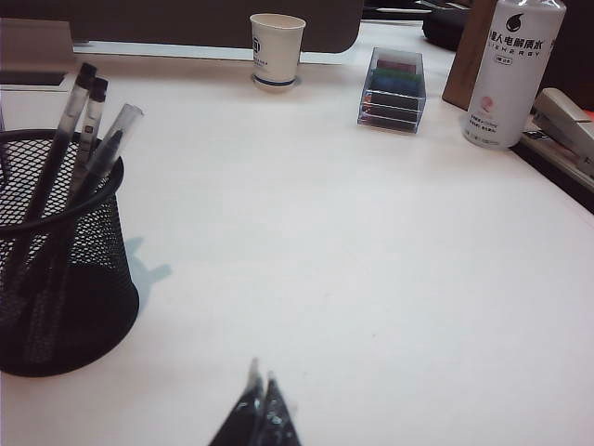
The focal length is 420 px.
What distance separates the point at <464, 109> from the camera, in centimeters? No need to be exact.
60 cm
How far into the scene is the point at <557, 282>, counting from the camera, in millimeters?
319 mm
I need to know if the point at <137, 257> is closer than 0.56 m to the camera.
yes
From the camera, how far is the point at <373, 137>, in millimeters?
495 mm
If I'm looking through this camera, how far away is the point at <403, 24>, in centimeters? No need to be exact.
104 cm
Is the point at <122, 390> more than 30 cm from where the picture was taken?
no
